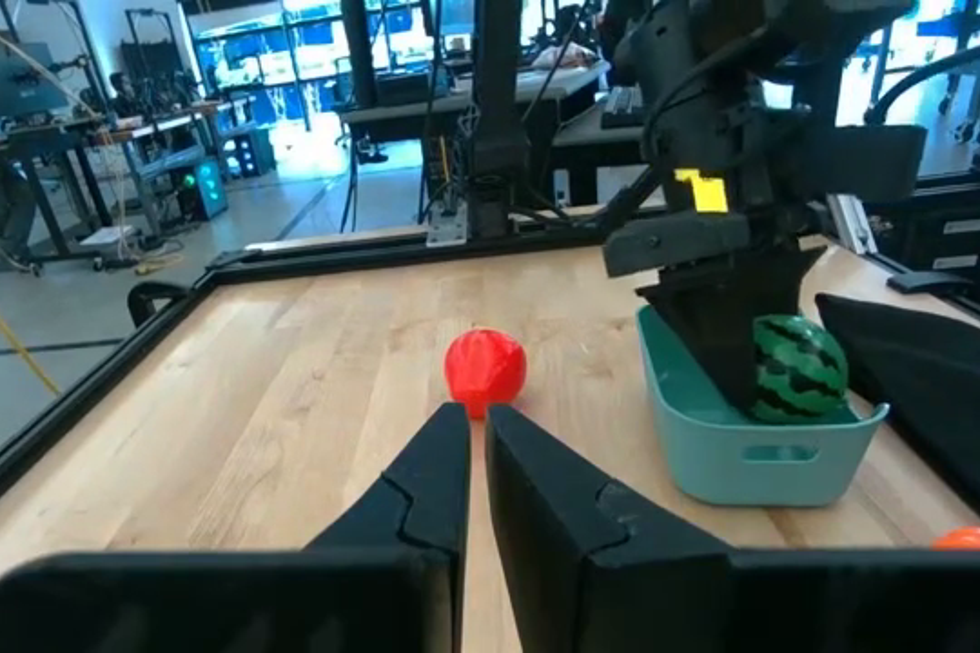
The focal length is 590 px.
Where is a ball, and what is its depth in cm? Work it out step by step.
Pixel: (803, 363)
Opposite edges: (758, 369), (849, 371)
Apparent size = sqrt((849 - 758)^2 + (371 - 369)^2) = 91 px
Actual size ≈ 4.4 cm
Depth = focal length * actual size / apparent size = 590 * 4.4 / 91 = 28.5 cm
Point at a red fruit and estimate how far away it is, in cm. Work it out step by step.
Pixel: (487, 354)
Opposite edges: (455, 341), (513, 398)
Apparent size = sqrt((513 - 455)^2 + (398 - 341)^2) = 81 px
Actual size ≈ 5.9 cm
Depth = focal length * actual size / apparent size = 590 * 5.9 / 81 = 43.0 cm
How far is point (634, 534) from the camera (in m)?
0.061
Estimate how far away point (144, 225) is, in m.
4.528
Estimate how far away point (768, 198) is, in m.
0.288
